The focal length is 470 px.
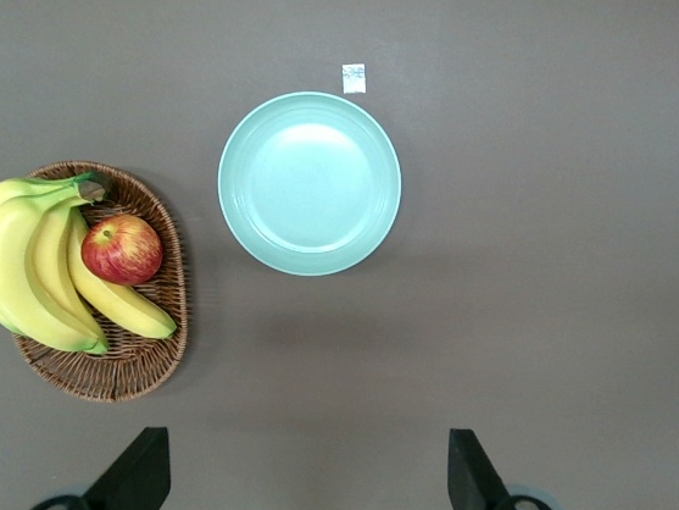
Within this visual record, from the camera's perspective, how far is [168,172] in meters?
0.533

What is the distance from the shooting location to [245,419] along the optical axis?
597 mm

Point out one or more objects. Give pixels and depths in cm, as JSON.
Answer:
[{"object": "small white tag", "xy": [355, 77], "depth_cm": 51.2}]

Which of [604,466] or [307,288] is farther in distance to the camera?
[604,466]

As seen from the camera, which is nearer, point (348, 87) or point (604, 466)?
point (348, 87)

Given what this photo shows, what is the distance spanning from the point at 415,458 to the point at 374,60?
487 mm

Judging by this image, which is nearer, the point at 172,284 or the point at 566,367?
the point at 172,284

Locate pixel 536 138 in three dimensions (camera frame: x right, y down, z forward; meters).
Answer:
(0.220, -0.130, 0.525)

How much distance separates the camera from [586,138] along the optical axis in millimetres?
525

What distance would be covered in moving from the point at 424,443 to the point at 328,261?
0.274 metres

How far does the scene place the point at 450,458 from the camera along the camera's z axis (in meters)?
0.145

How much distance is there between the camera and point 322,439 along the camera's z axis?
0.602m

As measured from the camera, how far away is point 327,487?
61.7 centimetres

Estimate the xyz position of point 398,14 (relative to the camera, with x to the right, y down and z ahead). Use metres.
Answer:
(0.062, -0.255, 0.500)

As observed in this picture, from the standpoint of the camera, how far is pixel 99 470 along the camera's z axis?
2.014 feet

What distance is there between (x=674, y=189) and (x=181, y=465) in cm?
69.1

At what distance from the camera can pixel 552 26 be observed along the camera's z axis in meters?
0.501

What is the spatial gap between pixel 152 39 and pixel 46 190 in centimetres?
19.5
